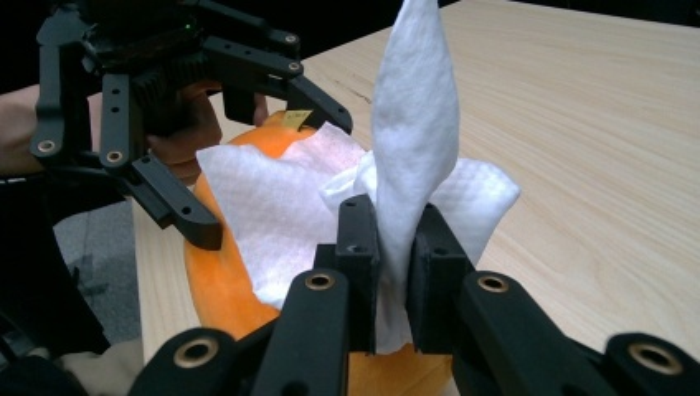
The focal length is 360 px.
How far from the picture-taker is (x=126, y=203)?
1.59 meters

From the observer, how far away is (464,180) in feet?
0.32

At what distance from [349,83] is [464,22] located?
0.747 ft

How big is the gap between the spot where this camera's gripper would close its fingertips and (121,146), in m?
0.10

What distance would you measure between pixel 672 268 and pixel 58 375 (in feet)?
1.38

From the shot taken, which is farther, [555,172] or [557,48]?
[557,48]

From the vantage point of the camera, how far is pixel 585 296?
19.1cm

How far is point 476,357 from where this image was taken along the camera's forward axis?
6.6cm

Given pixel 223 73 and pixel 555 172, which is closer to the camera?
pixel 223 73

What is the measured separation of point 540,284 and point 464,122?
17.9 cm

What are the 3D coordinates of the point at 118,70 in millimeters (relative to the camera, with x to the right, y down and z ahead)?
(-103, -57, 158)

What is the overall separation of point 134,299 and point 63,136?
123.4 cm

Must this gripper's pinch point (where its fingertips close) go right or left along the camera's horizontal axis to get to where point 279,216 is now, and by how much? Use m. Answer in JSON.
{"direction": "left", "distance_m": 0.030}

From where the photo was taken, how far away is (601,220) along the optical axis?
22.6 centimetres

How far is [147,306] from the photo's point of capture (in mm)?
243

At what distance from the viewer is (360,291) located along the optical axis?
7.3 centimetres

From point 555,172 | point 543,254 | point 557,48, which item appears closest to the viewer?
point 543,254

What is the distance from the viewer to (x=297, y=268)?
0.11 m

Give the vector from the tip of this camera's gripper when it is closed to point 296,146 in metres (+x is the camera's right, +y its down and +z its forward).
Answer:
(-0.029, -0.026, 0.022)

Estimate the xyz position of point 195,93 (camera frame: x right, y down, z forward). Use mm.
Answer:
(-88, -60, 205)

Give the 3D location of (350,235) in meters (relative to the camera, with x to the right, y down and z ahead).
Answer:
(0.000, 0.008, 0.078)

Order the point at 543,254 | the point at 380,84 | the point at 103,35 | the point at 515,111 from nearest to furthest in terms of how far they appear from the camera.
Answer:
the point at 380,84 < the point at 103,35 < the point at 543,254 < the point at 515,111

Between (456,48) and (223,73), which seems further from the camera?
(456,48)

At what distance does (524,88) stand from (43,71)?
1.232 ft

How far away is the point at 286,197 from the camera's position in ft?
0.36

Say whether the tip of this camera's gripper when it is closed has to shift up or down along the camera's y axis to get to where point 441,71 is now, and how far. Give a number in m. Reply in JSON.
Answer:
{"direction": "up", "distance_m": 0.032}

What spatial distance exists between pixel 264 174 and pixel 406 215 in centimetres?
4.9
